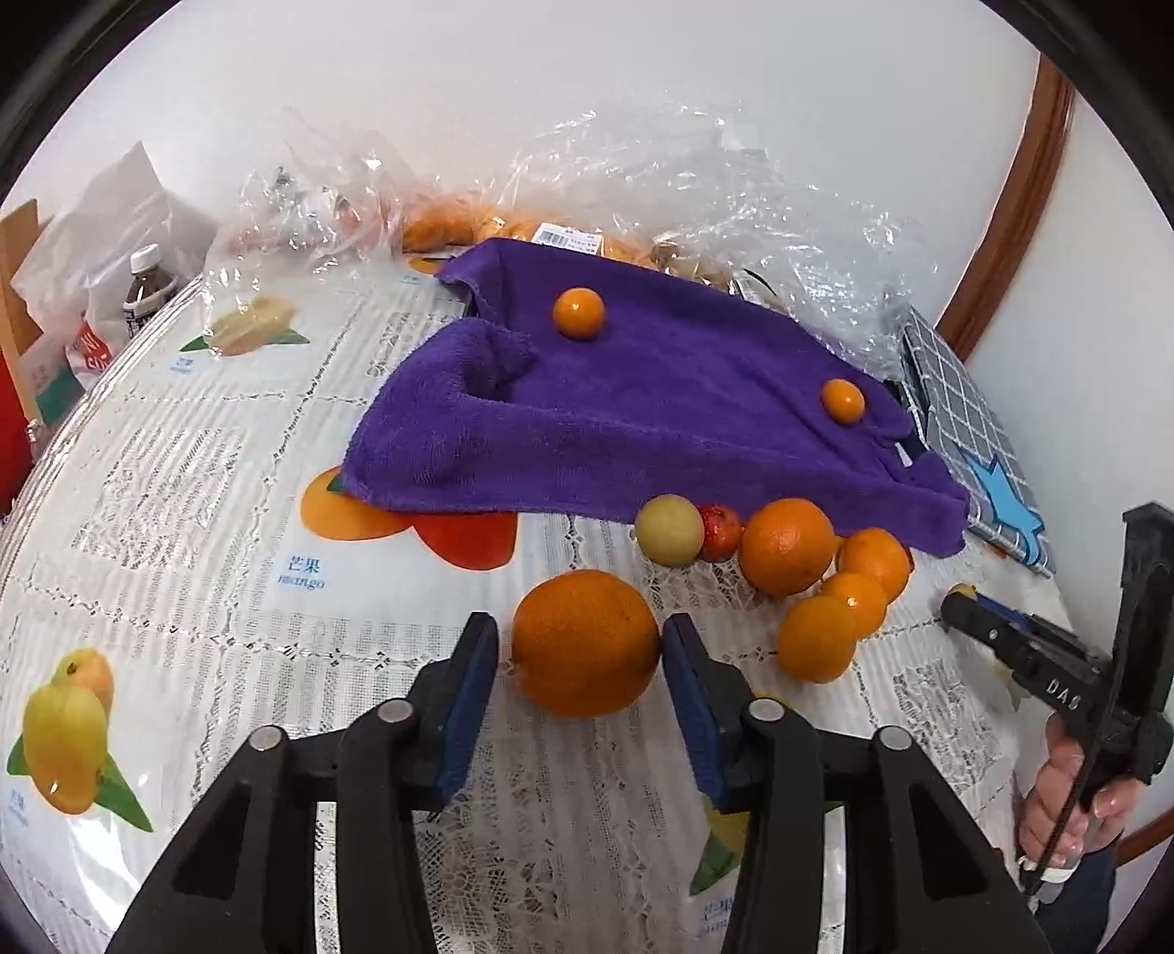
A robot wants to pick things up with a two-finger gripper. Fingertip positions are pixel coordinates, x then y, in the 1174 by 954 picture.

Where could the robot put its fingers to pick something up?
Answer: [[743, 630], [852, 663]]

